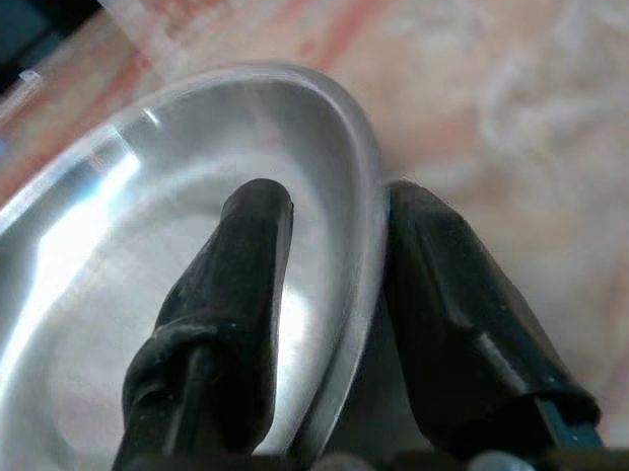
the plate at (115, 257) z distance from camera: 19 cm
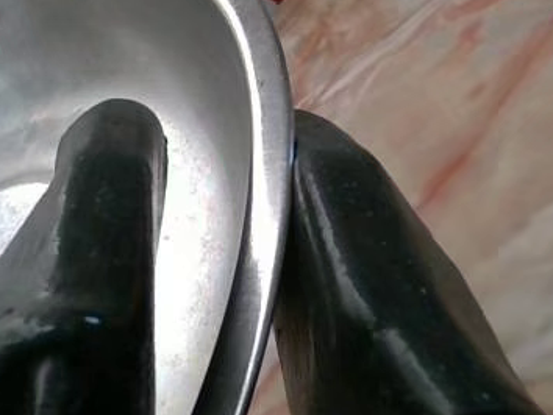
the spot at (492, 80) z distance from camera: 39 cm
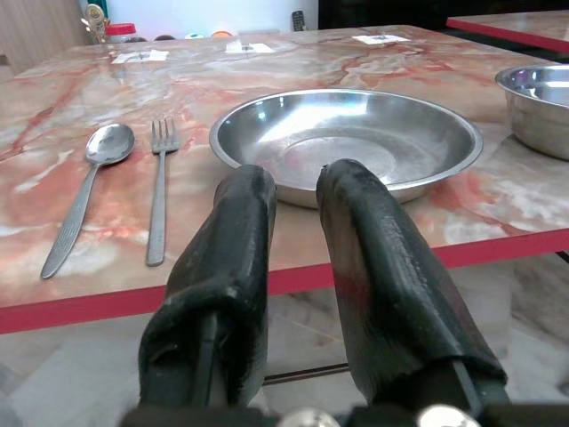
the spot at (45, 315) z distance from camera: 18 cm
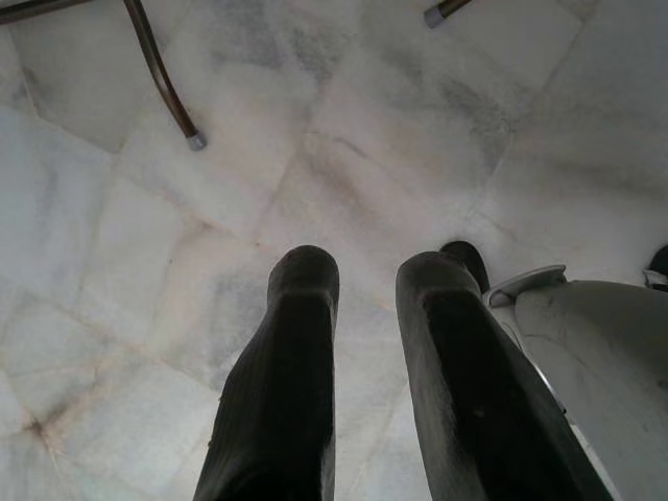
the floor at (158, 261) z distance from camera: 69 cm
